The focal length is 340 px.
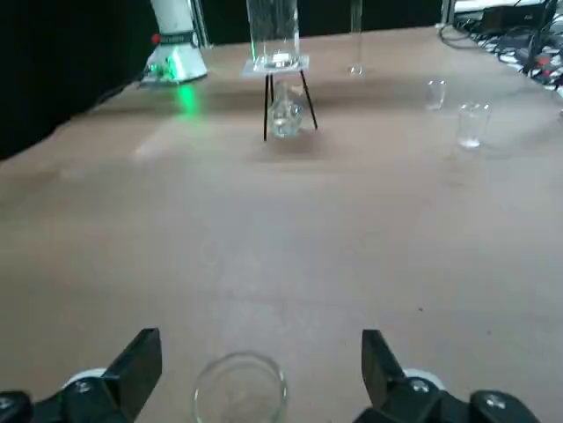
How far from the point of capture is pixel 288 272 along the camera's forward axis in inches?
14.72

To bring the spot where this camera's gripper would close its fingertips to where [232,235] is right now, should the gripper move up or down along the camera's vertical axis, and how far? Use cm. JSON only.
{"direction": "up", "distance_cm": 2.5}

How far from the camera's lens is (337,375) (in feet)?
0.897

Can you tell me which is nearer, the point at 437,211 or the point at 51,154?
the point at 437,211

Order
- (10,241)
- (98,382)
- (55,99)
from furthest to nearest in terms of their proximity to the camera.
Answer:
(55,99) > (10,241) > (98,382)

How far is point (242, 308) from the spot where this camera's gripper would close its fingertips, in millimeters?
190

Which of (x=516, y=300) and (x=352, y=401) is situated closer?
(x=352, y=401)

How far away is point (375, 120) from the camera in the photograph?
70.8 cm

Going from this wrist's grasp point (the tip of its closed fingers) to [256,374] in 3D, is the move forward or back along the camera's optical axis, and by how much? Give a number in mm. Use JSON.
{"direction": "forward", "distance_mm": 125}

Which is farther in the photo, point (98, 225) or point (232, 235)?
point (98, 225)

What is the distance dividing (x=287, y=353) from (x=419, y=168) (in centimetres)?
36.6

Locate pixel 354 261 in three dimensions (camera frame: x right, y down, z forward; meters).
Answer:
(0.079, 0.053, 0.377)

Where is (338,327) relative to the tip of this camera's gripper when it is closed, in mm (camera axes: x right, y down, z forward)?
(59, 50, 155)

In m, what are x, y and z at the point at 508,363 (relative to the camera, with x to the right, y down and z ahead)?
(0.178, 0.119, 0.267)

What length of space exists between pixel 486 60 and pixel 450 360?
3.423 ft

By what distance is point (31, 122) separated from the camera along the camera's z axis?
82.2 cm

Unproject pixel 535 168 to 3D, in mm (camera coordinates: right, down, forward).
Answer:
(369, -64, 493)

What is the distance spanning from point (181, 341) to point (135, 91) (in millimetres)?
1063

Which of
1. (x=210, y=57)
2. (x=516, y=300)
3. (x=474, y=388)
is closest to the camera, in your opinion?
(x=474, y=388)

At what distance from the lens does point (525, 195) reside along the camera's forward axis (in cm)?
44.3

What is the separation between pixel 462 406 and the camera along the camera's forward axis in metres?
0.094

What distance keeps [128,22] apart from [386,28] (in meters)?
1.133

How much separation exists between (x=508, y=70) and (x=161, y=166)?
0.920 m

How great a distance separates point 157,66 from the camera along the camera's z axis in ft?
3.688

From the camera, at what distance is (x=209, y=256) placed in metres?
0.408

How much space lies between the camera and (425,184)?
48.8 centimetres

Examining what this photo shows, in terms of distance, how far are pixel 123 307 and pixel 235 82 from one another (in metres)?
0.899
